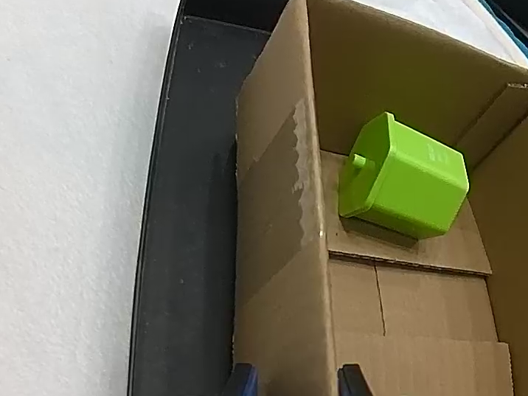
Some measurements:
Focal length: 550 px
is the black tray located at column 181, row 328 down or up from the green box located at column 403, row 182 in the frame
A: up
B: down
B

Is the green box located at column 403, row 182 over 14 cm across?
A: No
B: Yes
A

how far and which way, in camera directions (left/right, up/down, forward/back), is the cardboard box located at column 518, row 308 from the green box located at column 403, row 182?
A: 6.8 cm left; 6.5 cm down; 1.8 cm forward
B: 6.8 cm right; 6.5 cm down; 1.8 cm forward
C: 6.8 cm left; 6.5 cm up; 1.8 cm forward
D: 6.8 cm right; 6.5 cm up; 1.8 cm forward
B

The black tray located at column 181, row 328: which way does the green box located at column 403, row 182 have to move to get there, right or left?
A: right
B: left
B

